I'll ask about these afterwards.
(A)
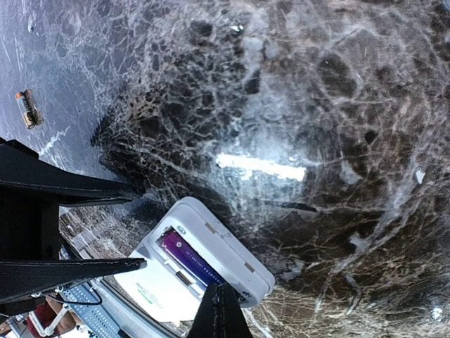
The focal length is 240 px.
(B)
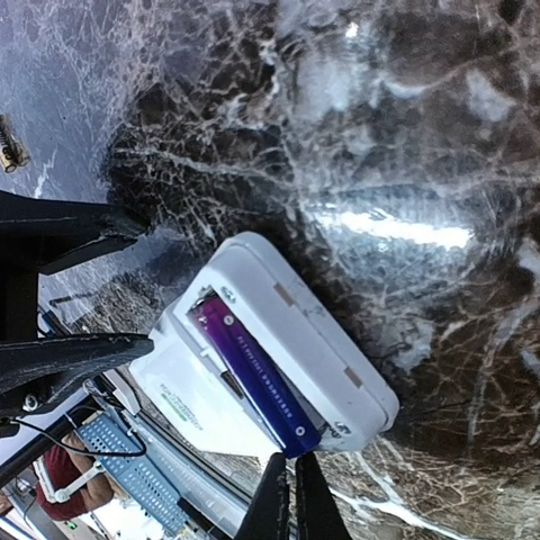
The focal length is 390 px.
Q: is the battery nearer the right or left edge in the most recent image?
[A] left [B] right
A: [A] left
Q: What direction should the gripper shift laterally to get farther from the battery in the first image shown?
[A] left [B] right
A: [B] right
